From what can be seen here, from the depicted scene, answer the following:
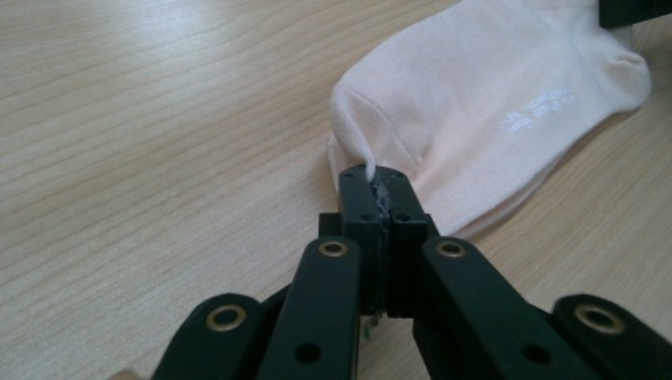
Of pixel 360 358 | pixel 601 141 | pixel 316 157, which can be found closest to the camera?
pixel 360 358

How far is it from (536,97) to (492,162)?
0.159 ft

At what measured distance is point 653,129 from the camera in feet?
0.55

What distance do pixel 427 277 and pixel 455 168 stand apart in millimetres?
63

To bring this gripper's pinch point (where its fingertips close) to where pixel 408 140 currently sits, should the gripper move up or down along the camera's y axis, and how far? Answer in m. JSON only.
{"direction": "up", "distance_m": 0.019}

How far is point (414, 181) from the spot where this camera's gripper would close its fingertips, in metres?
0.02

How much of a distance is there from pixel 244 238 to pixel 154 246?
0.03 metres

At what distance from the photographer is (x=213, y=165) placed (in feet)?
0.40

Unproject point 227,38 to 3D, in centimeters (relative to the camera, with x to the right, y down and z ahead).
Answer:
(-4.9, -6.8, 15.3)

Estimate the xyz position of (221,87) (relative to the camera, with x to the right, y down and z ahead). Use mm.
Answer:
(-47, -42, 140)

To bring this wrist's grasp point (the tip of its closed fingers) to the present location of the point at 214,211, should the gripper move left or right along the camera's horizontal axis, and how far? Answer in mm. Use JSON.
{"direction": "left", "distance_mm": 50}

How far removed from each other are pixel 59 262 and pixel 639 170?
0.742 ft

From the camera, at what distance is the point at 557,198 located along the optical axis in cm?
13.9

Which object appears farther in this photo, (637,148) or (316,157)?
(637,148)

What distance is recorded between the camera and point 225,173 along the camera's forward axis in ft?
0.40

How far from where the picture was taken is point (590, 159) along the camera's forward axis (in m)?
0.15

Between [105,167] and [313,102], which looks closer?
[105,167]

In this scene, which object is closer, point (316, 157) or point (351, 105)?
point (351, 105)

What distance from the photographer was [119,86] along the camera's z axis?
0.13 m

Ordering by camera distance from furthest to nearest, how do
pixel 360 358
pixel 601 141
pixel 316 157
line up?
pixel 601 141 > pixel 316 157 > pixel 360 358

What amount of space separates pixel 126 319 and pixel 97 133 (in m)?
0.07

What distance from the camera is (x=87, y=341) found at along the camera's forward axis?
9.2cm

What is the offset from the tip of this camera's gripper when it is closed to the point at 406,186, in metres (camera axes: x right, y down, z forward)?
(0.009, -0.003, -0.019)

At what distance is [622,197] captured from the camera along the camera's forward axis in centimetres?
14.5

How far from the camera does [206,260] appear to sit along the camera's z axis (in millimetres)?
106

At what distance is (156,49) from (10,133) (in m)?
0.06

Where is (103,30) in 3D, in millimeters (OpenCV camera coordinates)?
(-98, -68, 145)
